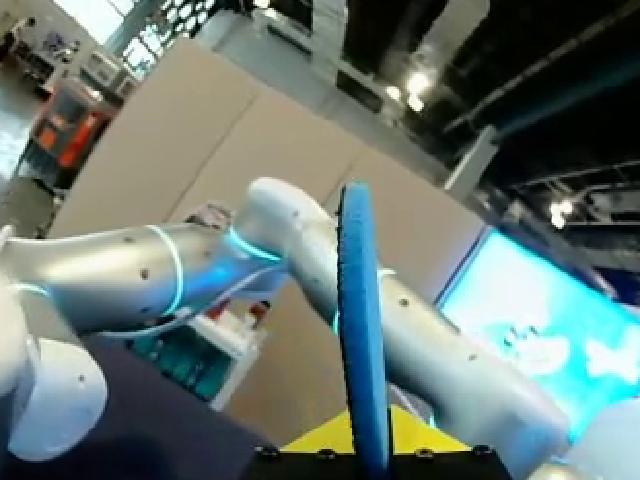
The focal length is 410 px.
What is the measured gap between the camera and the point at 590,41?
373.9cm

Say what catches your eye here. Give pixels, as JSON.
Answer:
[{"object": "insole", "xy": [356, 358]}]

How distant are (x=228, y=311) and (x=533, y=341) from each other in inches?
58.51

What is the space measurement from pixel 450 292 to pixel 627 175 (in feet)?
17.02

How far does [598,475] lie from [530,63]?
5774mm

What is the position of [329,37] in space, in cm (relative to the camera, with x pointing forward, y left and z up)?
(680.1, -7.7, 364.2)

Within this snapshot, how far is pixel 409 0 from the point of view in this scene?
506.4cm

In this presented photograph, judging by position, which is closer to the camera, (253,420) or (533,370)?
(533,370)

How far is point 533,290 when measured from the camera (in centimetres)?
169.2

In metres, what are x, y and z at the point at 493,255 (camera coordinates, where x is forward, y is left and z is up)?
(1.862, -0.832, -0.074)

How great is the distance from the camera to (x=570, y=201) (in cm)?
641.4

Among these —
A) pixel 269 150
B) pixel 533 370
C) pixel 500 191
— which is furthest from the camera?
pixel 500 191

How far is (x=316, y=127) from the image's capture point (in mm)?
2337

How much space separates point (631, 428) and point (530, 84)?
588.8 centimetres

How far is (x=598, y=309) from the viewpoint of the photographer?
1483 millimetres

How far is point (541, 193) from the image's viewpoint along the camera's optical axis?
6895mm

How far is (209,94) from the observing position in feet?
7.95

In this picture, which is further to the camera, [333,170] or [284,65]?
[284,65]
